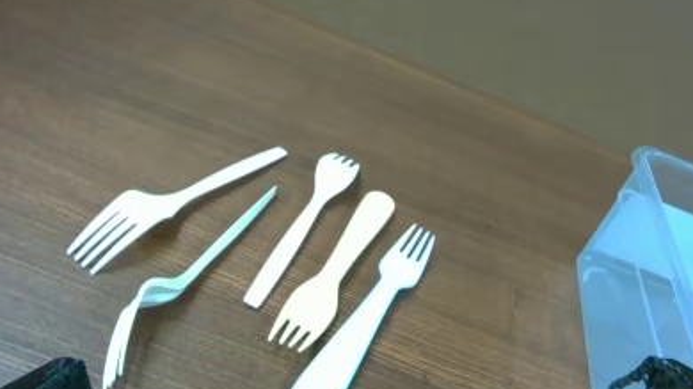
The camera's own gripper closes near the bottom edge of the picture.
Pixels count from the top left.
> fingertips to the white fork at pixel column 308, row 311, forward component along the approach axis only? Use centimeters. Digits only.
17.7
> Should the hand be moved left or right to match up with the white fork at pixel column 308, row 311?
left
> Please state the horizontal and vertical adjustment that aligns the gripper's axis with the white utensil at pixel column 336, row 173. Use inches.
left by 1.0, then down by 4.0
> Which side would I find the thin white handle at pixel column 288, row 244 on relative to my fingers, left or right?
left
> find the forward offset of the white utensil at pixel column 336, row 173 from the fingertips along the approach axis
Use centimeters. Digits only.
30.1
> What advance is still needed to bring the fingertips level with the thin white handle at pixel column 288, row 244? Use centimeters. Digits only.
22.7
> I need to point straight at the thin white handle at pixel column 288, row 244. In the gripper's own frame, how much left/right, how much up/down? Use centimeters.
left by 4.9, then down by 11.5
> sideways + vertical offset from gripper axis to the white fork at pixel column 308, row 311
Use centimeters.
left by 3.3, then down by 12.7
